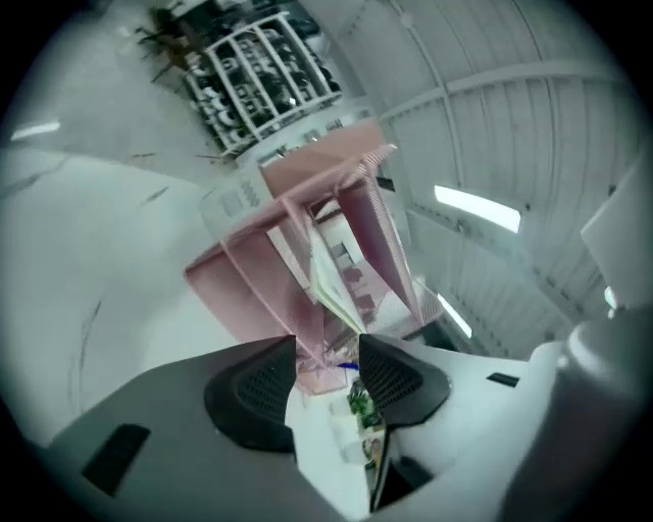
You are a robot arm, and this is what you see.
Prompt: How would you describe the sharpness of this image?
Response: Somewhat soft and blurry.

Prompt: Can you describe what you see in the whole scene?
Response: My two dark gripper fingers are in front of a pink, open-framed object with several compartments, with something pale and flat inside it. Behind it is a large indoor space with a pale floor, a ribbed white ceiling and bright strip lights. A rack with pale bars holding many dark and white items stands in the background.

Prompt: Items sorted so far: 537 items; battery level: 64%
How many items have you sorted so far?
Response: I have sorted 537 items so far.

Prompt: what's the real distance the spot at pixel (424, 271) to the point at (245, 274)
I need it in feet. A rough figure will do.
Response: 13 ft.

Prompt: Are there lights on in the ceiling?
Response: Yes, there are.

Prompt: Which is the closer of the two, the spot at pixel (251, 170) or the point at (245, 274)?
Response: The point at (245, 274).

